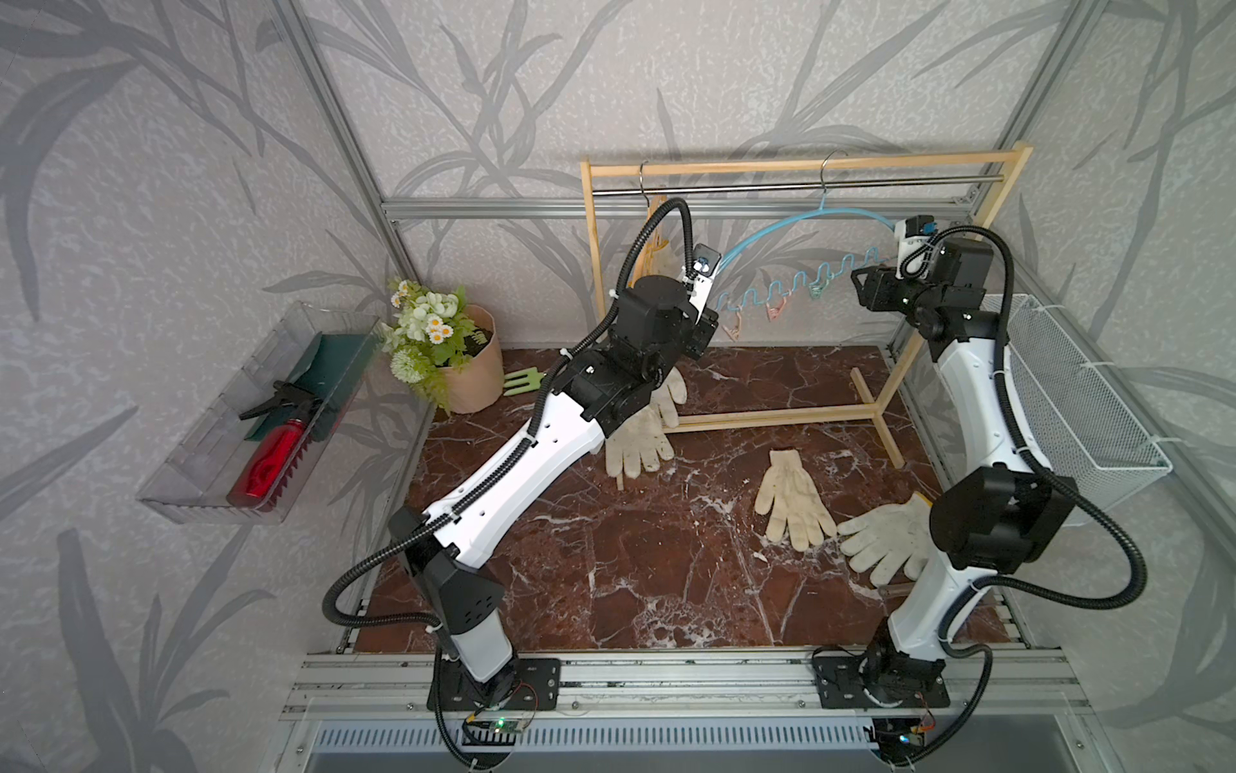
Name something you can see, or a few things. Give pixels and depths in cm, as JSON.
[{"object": "green trowel scoop", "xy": [324, 373], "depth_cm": 75.1}, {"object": "wooden clothes rack", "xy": [1019, 152], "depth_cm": 63.9}, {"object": "red spray bottle", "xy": [273, 457], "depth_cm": 60.8}, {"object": "potted white flower plant", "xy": [448, 346], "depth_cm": 89.0}]
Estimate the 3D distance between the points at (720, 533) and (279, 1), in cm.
110.8
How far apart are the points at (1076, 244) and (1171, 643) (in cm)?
58.0
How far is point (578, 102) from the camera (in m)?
0.832
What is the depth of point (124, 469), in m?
0.516
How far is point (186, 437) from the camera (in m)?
0.578
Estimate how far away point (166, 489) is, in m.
0.557
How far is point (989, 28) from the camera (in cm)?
75.0
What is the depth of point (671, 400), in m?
0.890
